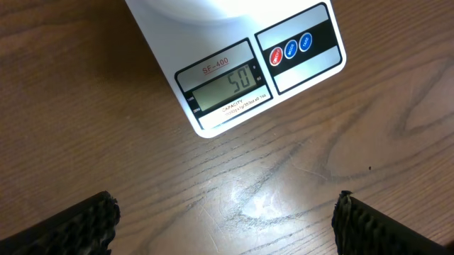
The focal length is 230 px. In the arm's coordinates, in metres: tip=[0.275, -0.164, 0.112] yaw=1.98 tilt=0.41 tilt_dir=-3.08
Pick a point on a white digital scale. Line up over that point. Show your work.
White digital scale: pixel (298, 49)
Where the gripper would land: (209, 154)
Error right in the image ~ 0.074 m
Error up in the image ~ 0.093 m
Image right, in the arm's axes = (cos(yaw), sin(yaw)) = (cos(1.98), sin(1.98)) = (-0.398, 0.917)
Image up, in the arm's axes = (-sin(yaw), cos(yaw)) = (-0.917, -0.398)
Move = error right * image right + error up * image up = 0.074 * (-0.398, 0.917) + 0.093 * (-0.917, -0.398) = (-0.115, 0.031) m
New position = tip + move = (0.275, -0.164) + (-0.115, 0.031) = (0.160, -0.133) m
Length of the move = sqrt((-0.115)**2 + 0.031**2) = 0.119 m
Already lined up (within 0.02 m)? 0.119 >= 0.02, so no
